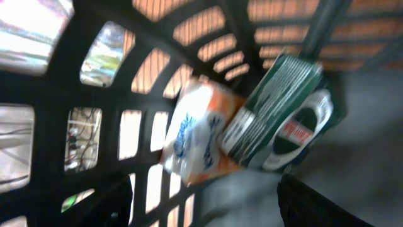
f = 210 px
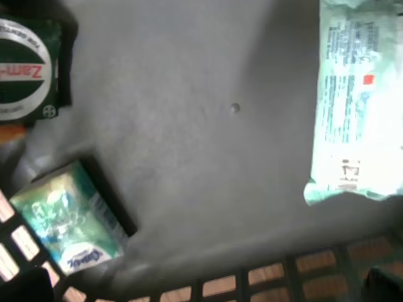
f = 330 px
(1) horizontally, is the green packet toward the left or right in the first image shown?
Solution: right
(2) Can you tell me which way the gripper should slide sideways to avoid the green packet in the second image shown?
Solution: left
